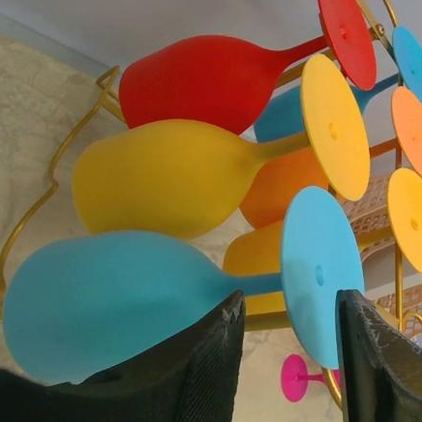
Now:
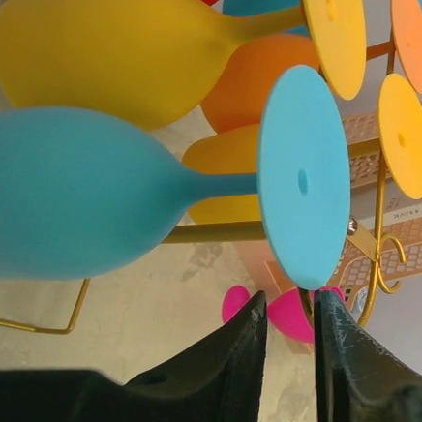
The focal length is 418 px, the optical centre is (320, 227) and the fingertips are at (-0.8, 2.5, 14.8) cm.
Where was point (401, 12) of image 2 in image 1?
[402, 114]
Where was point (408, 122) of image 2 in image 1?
[420, 208]
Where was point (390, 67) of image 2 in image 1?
[398, 159]
